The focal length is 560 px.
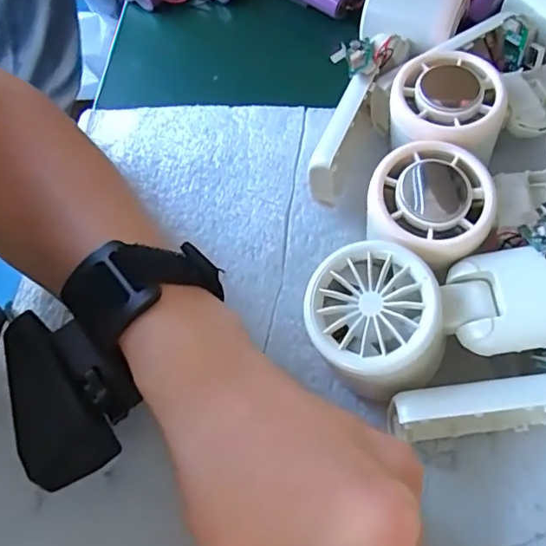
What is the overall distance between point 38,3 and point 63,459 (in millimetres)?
651

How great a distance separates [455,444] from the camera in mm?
250

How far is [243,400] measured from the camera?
19.8 cm

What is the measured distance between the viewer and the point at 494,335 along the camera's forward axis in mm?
218

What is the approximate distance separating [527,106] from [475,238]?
9.1 cm

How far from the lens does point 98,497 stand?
0.863 feet

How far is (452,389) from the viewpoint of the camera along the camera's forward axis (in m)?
0.217

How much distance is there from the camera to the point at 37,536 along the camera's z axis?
26.0 centimetres

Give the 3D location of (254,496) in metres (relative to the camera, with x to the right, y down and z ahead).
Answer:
(-0.004, 0.069, 0.193)

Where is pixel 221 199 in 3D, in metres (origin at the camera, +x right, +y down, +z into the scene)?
(-0.026, -0.043, 0.309)

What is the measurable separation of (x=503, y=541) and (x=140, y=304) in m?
0.172

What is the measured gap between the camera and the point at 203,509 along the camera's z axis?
202 millimetres

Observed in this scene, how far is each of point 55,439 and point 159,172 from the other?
6.07 inches

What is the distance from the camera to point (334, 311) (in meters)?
0.226

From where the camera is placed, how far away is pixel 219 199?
0.309 meters

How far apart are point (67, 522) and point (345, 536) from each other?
134 mm

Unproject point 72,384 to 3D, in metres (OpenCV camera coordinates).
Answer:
(-0.075, 0.040, 0.234)
